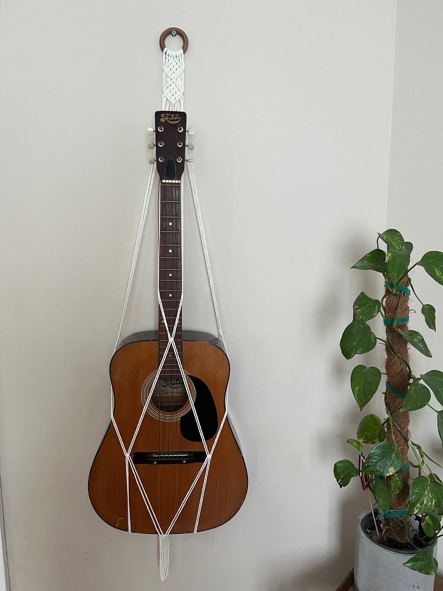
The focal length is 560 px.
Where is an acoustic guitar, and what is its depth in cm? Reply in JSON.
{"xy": [168, 401], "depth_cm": 134.9}
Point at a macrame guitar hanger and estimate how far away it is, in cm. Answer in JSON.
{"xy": [168, 101], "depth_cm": 134.8}
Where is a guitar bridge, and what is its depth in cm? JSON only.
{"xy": [169, 457], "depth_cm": 134.5}
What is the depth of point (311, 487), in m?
1.494
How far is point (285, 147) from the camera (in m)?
1.391
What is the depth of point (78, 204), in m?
1.373
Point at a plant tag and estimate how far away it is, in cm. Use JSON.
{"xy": [362, 474], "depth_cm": 125.1}
